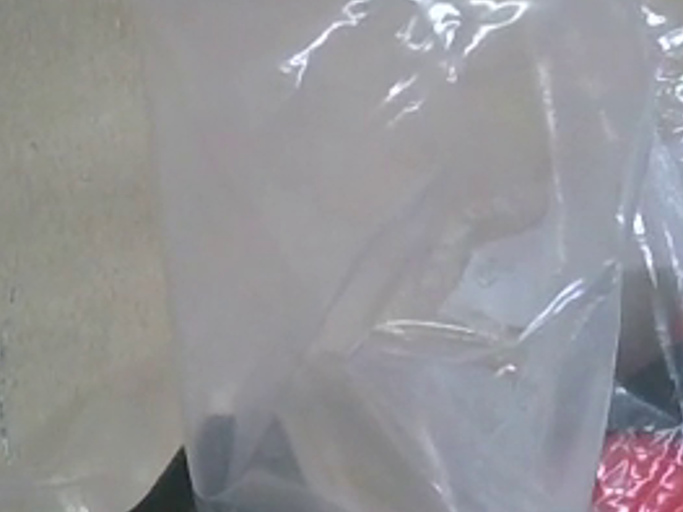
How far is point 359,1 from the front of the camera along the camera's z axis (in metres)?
0.204

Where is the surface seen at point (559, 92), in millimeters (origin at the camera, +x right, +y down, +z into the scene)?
(47, -35, 222)

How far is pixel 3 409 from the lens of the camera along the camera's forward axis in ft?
0.634

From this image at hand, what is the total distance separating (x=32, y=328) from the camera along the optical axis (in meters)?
0.198

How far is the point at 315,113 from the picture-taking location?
196mm

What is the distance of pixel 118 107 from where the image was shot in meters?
0.212

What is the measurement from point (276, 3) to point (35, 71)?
5.0 centimetres

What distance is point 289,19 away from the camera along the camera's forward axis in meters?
0.198

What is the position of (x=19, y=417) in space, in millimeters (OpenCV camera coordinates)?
(-63, 32, 195)

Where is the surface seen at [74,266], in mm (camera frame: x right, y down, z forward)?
(-55, 2, 204)

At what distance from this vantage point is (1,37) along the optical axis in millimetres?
195

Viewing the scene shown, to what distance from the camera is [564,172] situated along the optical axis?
21.9 centimetres

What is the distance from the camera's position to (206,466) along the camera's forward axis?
4.57 inches
